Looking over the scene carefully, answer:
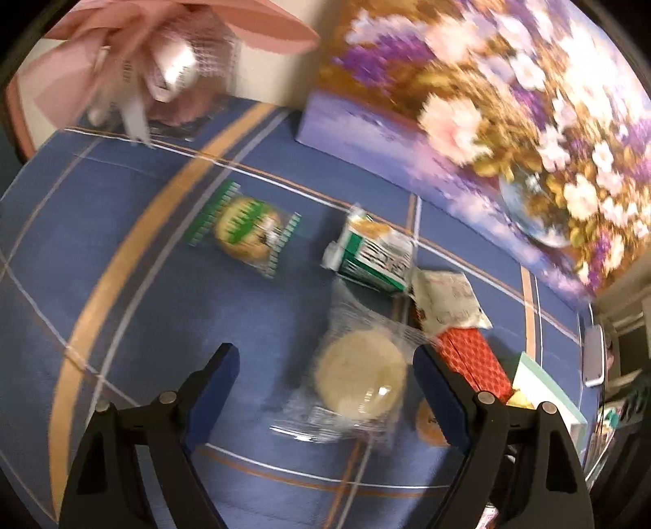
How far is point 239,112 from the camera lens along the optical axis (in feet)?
0.869

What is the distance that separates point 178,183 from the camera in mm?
198

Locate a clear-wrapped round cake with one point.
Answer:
(360, 381)

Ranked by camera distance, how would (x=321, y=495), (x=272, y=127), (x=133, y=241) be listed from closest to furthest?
(x=321, y=495), (x=133, y=241), (x=272, y=127)

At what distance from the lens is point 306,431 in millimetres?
146

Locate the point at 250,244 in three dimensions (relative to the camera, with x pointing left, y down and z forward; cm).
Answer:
(5.2, -2.4, 17.0)

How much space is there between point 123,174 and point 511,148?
0.417 m

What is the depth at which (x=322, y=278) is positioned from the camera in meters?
0.195

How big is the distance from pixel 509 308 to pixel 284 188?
288 millimetres

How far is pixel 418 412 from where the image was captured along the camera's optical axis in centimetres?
16.7

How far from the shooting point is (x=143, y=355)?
0.445 feet

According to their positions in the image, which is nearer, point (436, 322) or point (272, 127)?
point (436, 322)

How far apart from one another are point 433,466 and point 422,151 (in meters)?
0.302

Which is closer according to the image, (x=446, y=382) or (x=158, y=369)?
(x=446, y=382)

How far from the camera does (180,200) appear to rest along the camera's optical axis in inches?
7.53

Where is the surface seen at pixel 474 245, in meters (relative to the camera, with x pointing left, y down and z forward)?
(-0.183, -0.042, 0.265)

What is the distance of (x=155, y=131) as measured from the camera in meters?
0.206

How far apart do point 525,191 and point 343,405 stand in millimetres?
298
